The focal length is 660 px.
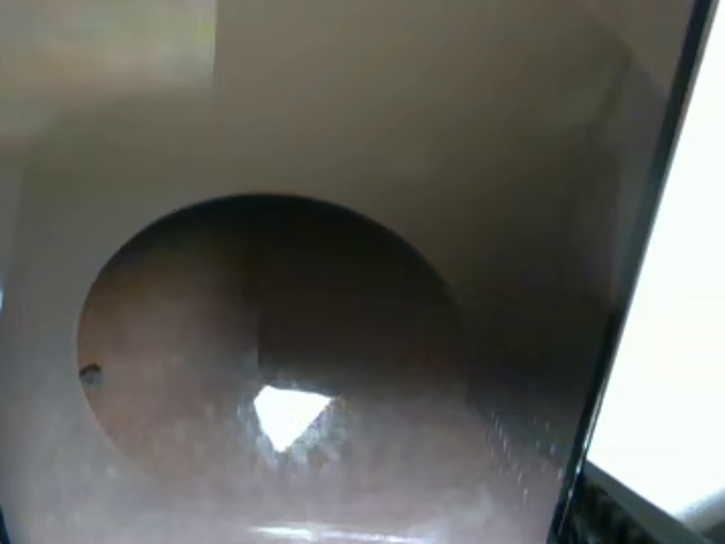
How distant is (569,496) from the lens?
0.09 m

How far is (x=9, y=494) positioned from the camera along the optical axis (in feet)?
0.28

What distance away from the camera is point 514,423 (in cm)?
8.5

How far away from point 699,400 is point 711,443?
0.06 meters

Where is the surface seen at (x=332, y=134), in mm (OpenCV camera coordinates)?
(-3, -14, 69)

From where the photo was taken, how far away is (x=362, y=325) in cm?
7.9

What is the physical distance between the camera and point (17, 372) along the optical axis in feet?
0.26

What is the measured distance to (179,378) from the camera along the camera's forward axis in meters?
0.08

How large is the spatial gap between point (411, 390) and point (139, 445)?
3.6 centimetres

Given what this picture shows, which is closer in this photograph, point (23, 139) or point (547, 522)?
point (23, 139)

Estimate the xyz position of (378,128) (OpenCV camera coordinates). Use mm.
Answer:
(2, -15, 69)

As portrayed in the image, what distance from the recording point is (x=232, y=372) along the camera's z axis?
8.1cm

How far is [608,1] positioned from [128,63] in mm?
47

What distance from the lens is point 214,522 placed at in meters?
0.09

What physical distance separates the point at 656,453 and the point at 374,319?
1.880 feet

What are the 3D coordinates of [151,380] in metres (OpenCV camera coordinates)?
(-0.026, 0.014, 0.080)

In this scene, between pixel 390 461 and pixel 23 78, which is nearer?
pixel 23 78

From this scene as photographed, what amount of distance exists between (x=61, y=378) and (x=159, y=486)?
0.066ft

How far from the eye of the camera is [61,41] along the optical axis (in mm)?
63
